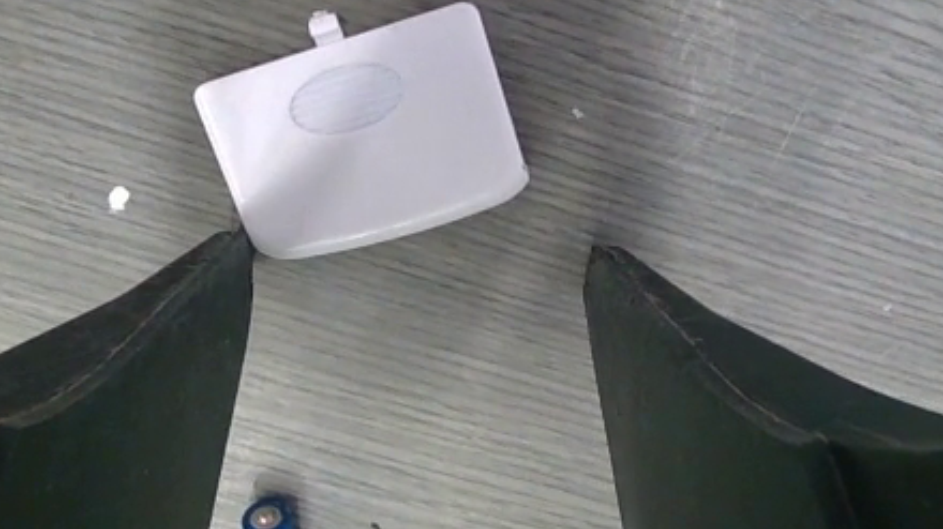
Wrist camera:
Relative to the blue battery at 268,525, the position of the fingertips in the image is higher.
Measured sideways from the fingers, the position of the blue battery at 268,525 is 1.2 inches to the left.
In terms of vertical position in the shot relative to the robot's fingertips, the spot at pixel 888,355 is further down.
